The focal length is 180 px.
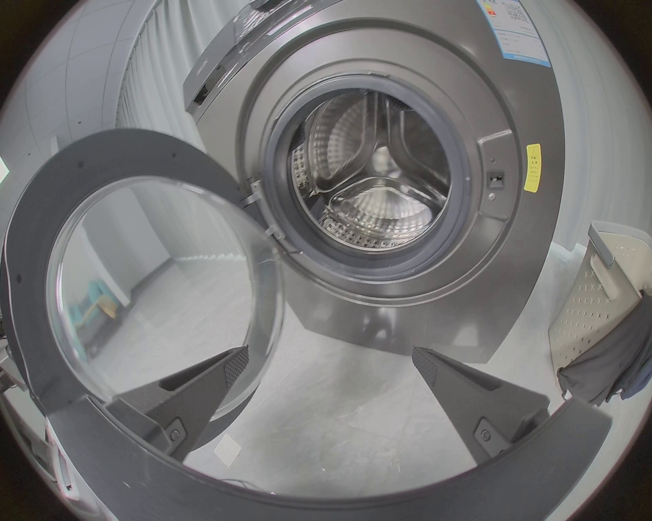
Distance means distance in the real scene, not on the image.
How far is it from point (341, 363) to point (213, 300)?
102.2cm

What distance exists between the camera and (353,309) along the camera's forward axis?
411mm

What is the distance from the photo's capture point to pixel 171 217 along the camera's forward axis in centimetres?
180.5

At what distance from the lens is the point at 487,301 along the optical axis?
0.757 ft

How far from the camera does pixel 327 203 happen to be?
60.4cm

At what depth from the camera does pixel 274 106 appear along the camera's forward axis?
0.683 feet

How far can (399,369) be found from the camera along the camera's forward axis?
42.9cm

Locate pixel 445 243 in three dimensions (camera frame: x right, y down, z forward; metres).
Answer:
(0.171, -0.025, 0.224)

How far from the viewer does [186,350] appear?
73.8 cm

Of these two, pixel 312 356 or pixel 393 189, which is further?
pixel 312 356

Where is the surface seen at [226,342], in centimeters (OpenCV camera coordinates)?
(-47.3, 38.9, 72.4)

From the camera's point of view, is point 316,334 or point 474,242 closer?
point 474,242

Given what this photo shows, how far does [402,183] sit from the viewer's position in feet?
1.488

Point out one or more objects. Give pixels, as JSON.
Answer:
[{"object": "clothes", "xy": [605, 359]}]

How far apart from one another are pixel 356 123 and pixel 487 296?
1.647ft

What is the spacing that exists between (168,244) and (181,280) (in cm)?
144.8

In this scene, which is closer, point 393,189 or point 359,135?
point 359,135

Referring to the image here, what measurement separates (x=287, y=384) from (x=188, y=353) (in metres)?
0.645
